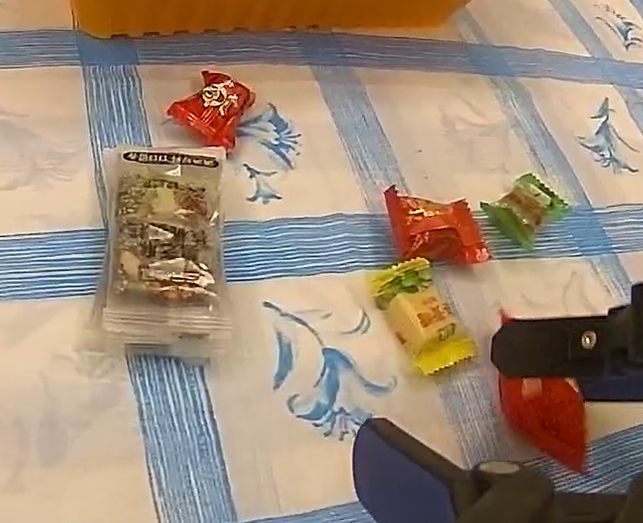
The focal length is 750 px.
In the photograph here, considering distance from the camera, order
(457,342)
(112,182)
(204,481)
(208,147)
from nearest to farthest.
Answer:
(204,481), (112,182), (457,342), (208,147)

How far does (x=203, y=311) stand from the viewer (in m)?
0.247

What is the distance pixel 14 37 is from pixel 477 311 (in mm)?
244

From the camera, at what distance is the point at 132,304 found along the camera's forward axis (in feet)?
0.789

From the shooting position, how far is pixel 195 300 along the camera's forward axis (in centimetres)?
24.7

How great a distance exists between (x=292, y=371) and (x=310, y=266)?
0.048 meters

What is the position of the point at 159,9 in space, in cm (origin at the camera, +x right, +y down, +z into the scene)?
(-7.1, -11.6, 32.6)

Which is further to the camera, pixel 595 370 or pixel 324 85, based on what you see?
pixel 324 85

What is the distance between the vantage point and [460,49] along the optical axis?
0.426 m

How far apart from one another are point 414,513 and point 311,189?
8.66 inches

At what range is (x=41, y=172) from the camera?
281 mm

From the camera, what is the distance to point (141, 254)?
0.819 ft

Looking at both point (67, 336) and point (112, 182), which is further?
point (112, 182)

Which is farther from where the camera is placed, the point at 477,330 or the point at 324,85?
the point at 324,85

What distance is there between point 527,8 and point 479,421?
1.054 ft

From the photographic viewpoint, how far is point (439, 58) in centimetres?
41.3

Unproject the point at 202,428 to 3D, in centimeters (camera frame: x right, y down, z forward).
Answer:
(-3.9, 5.6, 24.4)

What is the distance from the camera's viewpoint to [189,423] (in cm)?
24.4

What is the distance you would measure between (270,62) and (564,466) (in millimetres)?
230

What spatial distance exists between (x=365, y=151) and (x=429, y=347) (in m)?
0.106

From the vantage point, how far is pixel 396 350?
288mm

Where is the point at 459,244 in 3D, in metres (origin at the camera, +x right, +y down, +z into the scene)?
(0.059, -0.007, 0.314)

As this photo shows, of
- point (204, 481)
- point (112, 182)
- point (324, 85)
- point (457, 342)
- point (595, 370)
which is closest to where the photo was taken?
point (595, 370)
